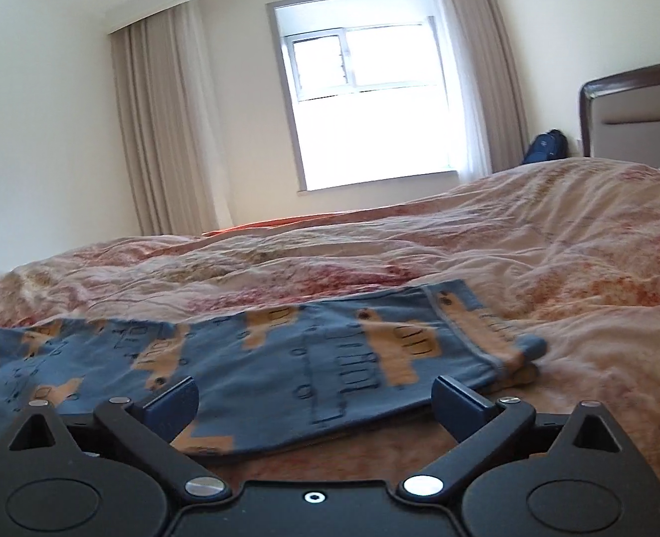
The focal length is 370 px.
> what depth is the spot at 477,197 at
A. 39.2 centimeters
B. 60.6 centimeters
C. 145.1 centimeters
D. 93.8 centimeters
B
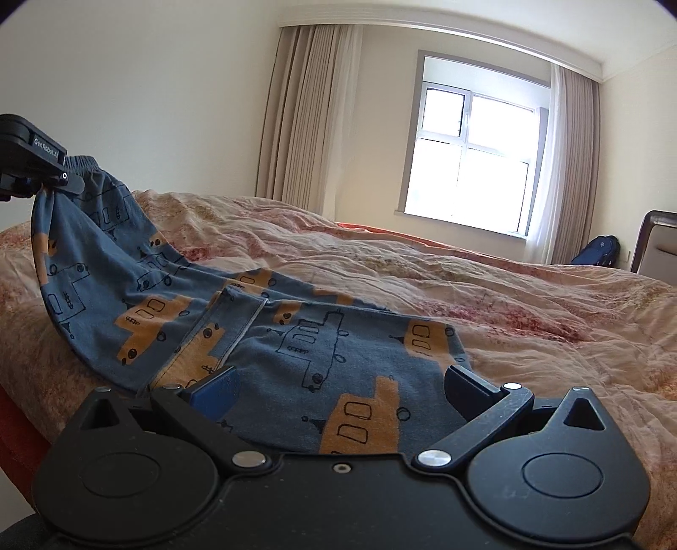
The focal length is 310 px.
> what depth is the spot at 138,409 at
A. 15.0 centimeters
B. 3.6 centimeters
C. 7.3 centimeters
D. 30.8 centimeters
C
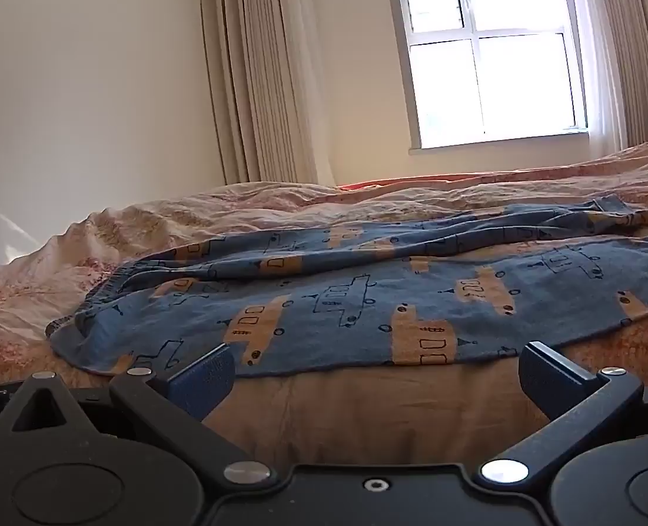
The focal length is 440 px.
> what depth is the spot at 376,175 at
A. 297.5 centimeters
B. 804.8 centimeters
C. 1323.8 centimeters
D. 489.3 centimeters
A
